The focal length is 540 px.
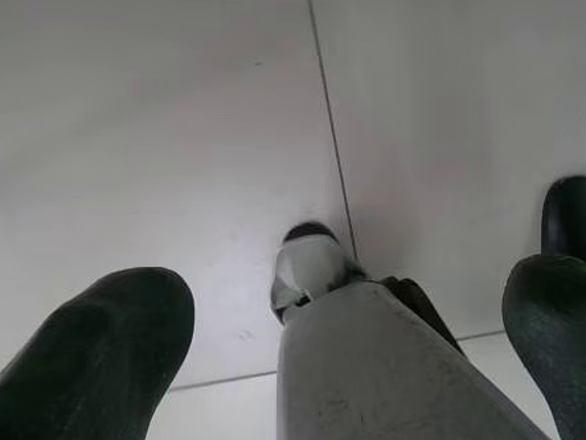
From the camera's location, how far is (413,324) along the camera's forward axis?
0.184 metres

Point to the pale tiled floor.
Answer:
(113, 87)

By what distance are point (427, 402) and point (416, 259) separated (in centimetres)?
46.8

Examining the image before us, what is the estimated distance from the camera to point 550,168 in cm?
58.0

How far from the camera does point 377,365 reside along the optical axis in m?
0.159

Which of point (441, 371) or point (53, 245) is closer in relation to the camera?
point (441, 371)

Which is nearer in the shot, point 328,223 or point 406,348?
point 406,348

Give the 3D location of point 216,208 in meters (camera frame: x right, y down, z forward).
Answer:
(-0.084, -0.012, 0.595)

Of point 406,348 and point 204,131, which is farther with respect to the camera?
point 204,131

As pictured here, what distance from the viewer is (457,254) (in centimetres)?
58.5

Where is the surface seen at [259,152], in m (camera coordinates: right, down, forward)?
(-0.036, -0.072, 0.587)

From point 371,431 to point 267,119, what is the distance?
48.3cm

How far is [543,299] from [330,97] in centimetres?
51.9

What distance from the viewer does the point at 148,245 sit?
60.2 centimetres

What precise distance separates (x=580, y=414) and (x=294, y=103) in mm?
527

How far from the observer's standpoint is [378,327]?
187mm

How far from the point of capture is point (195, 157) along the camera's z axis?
0.592 metres

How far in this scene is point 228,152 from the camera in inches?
23.20
